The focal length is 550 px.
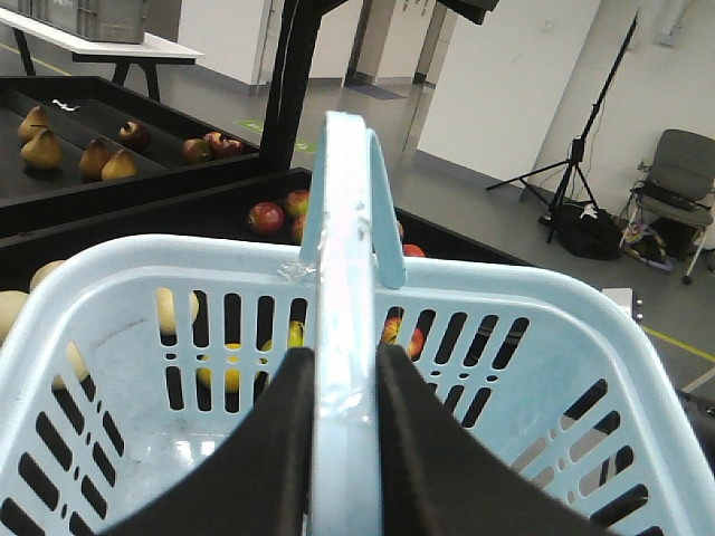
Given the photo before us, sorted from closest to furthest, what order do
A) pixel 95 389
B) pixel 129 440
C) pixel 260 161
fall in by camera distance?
pixel 95 389 < pixel 129 440 < pixel 260 161

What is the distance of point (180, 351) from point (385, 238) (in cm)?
14.3

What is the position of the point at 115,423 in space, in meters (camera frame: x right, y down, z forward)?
(-0.127, 0.099, 0.308)

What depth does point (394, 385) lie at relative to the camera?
3.85 inches

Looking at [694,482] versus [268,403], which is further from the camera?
[694,482]

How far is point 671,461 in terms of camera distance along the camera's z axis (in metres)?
0.22

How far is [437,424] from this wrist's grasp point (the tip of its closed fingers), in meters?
0.04

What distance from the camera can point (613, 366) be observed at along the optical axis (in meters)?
0.26

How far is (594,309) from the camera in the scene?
0.877ft

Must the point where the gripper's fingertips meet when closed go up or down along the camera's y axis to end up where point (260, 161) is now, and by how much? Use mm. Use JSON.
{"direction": "up", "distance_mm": 247}

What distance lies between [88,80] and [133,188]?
0.83 meters

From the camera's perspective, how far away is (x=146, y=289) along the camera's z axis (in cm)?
26.5

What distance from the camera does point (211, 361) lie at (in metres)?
0.32

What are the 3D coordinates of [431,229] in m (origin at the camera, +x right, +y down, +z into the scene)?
(0.205, -0.037, 1.296)

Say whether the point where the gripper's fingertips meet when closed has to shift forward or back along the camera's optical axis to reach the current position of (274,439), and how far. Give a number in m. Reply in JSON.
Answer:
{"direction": "back", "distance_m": 0.040}

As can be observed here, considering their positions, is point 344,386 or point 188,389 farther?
point 188,389

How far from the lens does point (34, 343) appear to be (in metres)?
0.22

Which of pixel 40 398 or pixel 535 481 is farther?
pixel 535 481

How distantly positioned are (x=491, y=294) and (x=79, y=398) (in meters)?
0.20

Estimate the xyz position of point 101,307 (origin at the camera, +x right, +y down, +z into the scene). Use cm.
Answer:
(-11.1, 2.9, 25.4)

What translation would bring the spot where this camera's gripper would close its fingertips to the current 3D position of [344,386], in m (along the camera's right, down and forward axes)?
(0.000, -0.003, -0.016)

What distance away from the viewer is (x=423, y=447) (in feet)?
0.26

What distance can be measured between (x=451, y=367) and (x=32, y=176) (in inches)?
45.24

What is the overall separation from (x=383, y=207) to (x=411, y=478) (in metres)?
0.16

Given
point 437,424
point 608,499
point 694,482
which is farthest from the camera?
point 608,499

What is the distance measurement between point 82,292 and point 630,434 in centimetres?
24.8

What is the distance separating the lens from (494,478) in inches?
2.84
